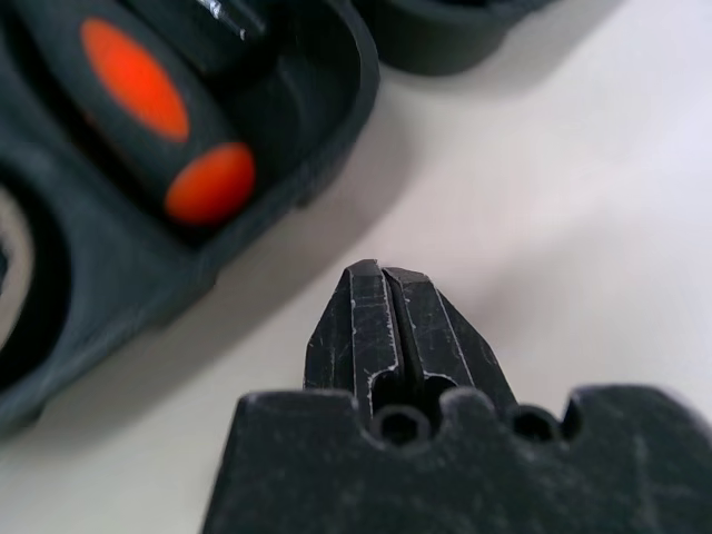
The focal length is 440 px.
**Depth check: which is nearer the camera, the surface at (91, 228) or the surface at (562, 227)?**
the surface at (91, 228)

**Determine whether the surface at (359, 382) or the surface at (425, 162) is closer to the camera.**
the surface at (359, 382)

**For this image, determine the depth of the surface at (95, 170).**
90 mm

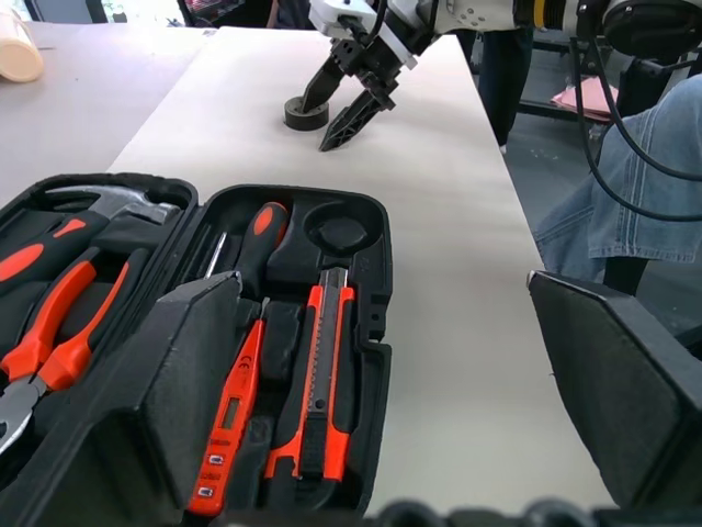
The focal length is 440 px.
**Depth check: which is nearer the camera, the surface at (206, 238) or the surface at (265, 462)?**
the surface at (265, 462)

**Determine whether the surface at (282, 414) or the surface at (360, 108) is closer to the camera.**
the surface at (282, 414)

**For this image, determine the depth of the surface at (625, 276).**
909 mm

